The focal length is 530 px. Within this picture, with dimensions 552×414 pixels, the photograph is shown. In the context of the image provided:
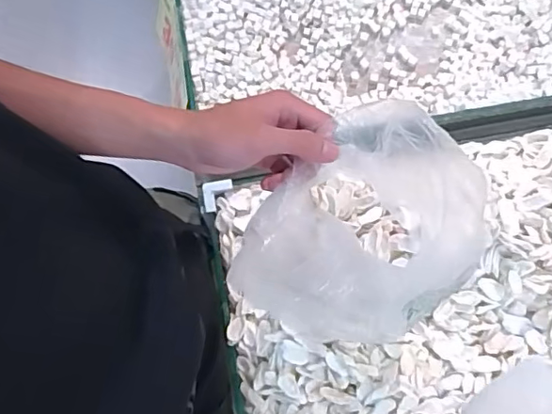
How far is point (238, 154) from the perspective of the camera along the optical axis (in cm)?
39.8

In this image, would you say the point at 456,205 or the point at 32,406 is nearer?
the point at 32,406

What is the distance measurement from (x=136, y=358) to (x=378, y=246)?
0.327 meters

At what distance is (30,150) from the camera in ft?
1.211

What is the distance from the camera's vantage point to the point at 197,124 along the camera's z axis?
1.320ft

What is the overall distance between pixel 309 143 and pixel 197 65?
45.6cm

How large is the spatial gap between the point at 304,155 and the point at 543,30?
1.896 feet

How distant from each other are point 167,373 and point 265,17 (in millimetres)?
572

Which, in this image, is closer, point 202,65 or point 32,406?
point 32,406

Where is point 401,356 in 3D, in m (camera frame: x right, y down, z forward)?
(0.156, 0.186, 0.661)

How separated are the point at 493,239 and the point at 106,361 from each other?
1.610 feet

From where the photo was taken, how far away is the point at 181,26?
82.2 centimetres

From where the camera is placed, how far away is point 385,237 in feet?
2.081

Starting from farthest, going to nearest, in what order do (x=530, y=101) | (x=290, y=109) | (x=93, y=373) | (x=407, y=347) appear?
1. (x=530, y=101)
2. (x=407, y=347)
3. (x=290, y=109)
4. (x=93, y=373)

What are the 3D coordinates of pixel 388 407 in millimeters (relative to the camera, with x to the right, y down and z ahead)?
(137, 243, 644)

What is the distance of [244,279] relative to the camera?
678 mm

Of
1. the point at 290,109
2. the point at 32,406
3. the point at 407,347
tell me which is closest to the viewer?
the point at 32,406

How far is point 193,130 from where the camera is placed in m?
0.400

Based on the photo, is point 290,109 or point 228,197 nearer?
point 290,109

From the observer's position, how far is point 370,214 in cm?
65.3

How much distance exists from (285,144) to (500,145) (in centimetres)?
45.9

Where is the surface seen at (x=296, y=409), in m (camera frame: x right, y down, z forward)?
(0.026, 0.249, 0.656)

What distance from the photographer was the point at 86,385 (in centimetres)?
34.9
